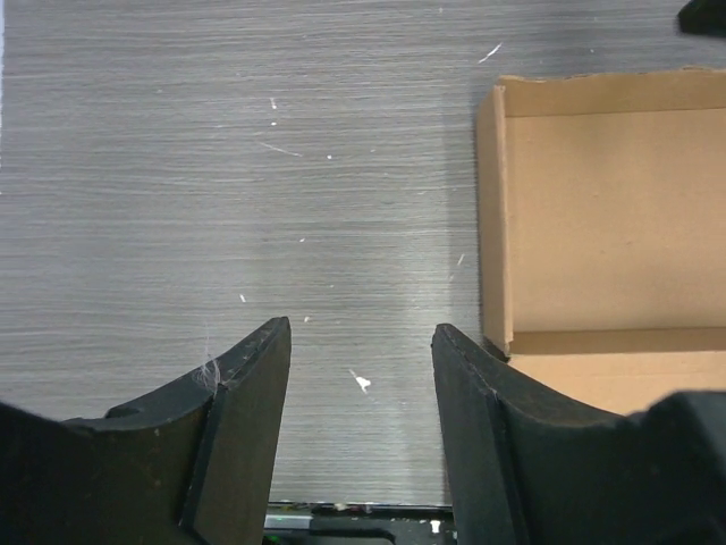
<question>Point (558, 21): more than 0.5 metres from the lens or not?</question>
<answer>Nope</answer>
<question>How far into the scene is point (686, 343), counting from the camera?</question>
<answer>Maybe 32.9 centimetres.</answer>
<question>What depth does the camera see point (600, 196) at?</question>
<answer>Estimated at 35.8 centimetres.</answer>
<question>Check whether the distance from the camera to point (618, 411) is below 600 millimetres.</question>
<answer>Yep</answer>
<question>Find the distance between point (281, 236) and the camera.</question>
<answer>37.1 centimetres, roughly.</answer>
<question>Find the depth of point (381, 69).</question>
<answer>Maybe 37.2 centimetres.</answer>
